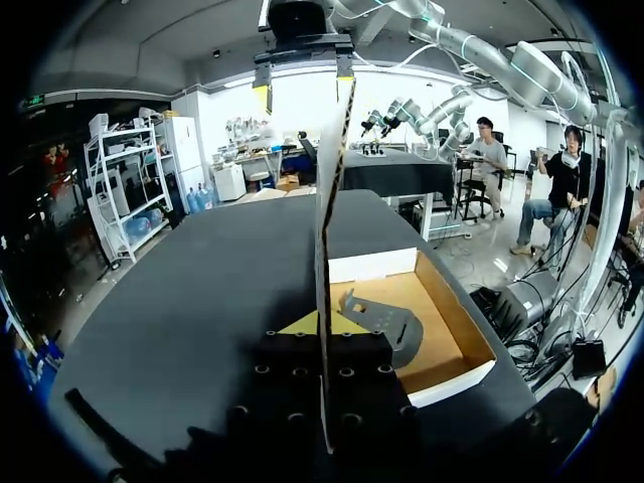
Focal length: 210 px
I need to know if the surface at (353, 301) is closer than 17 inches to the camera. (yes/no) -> Yes.
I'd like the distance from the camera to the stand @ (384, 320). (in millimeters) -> 182 millimeters.
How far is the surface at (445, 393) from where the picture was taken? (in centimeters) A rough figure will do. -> 10 centimeters.
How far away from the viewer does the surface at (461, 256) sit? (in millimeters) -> 1555 millimeters.
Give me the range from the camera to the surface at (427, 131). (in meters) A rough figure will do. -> 1.19 meters.
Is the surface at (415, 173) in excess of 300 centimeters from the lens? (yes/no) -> No.
